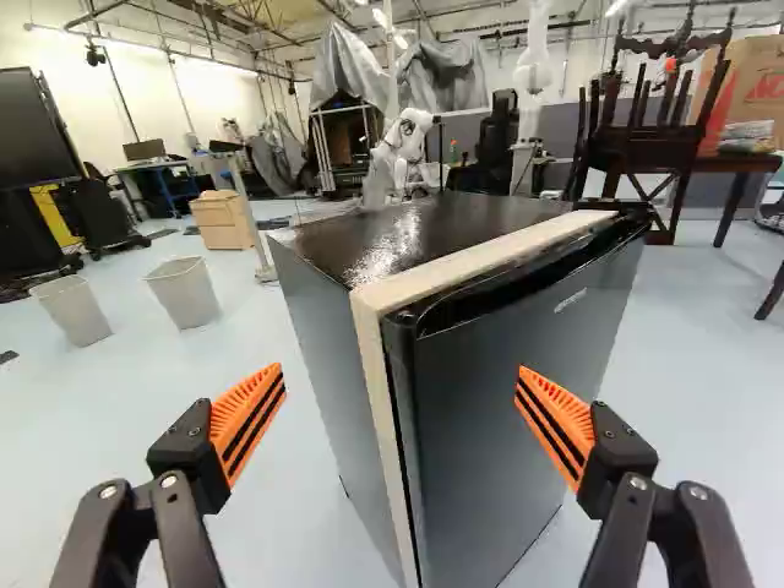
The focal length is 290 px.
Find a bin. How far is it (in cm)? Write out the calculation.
Location: (180, 284)
Opposite edges: (168, 261), (209, 321)
Size in pixels = sqrt((209 - 168)^2 + (321 - 261)^2) = 73 px
Physical size: about 42.6 cm
Depth = focal length * physical size / size in pixels = 290 * 42.6 / 73 = 169.2 cm
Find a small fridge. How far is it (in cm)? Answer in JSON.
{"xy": [420, 300], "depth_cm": 24.5}
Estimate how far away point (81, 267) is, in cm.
325.0
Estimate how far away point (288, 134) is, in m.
7.369
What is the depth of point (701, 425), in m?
0.981
